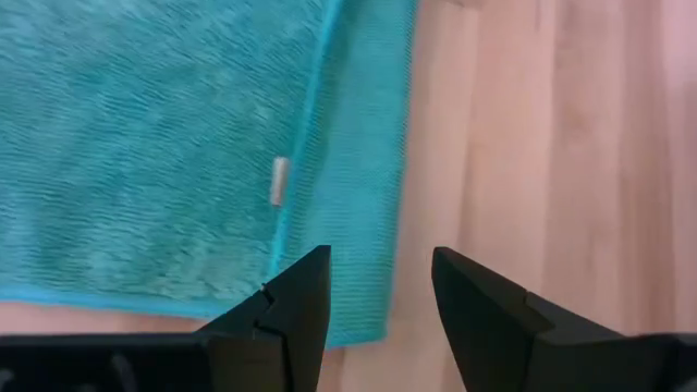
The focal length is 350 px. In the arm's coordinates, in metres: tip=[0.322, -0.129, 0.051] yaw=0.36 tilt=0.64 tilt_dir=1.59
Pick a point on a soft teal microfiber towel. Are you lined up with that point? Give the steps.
Soft teal microfiber towel: pixel (163, 92)
Where the gripper would land if lowered straight down: (353, 268)
Gap right in the picture ≈ -0.081 m
Gap up in the picture ≈ 0.071 m
Picture right, in the arm's axes = (cos(yaw), sin(yaw)) = (cos(0.36), sin(0.36)) = (0.936, 0.352)
Picture up, in the arm's axes = (-sin(yaw), cos(yaw)) = (-0.352, 0.936)
Move = gap right × picture right + gap up × picture up = -0.081 × (0.936, 0.352) + 0.071 × (-0.352, 0.936) = (-0.101, 0.038) m
Target = tip + move = (0.322, -0.129) + (-0.101, 0.038) = (0.221, -0.091) m
Length of the move = √((-0.101)² + 0.038²) = 0.108 m
Lined up (within 0.02 m)? 0.108 ≥ 0.02, so no
